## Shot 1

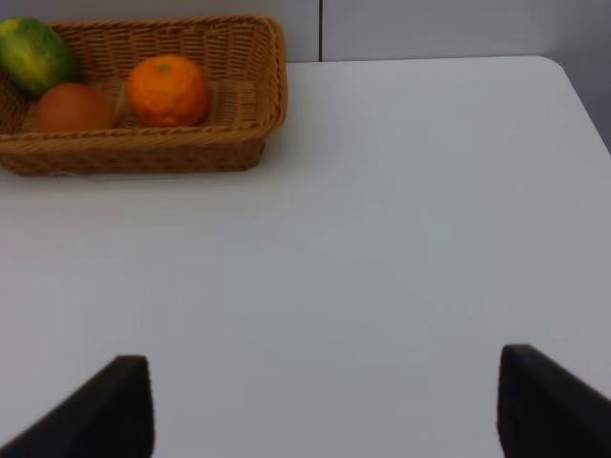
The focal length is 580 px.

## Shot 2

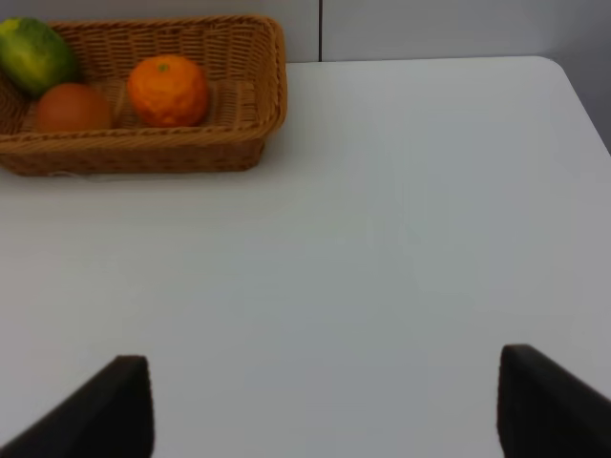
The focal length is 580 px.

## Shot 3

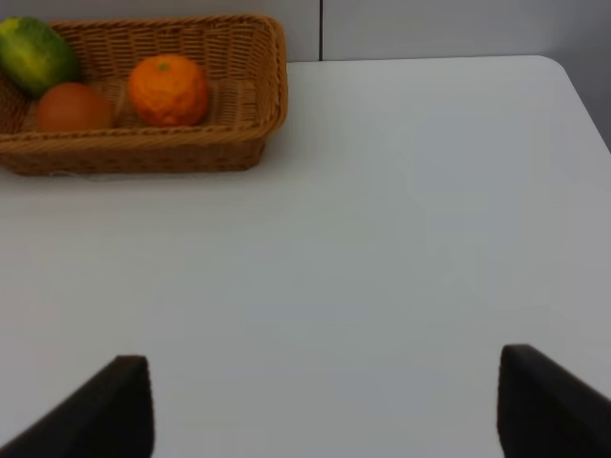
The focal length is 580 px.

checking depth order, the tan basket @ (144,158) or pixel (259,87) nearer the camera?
the tan basket @ (144,158)

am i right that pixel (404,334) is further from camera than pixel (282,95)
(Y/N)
N

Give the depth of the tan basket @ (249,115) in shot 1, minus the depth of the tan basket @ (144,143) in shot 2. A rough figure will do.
11 centimeters

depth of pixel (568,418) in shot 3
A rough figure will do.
approx. 10 centimeters

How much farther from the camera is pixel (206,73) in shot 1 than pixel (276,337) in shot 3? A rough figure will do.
20 centimeters

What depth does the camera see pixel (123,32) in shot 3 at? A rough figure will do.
approx. 60 centimeters

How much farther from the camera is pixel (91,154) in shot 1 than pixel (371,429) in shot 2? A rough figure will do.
12 centimeters

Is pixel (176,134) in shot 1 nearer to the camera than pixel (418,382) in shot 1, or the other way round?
pixel (418,382) in shot 1

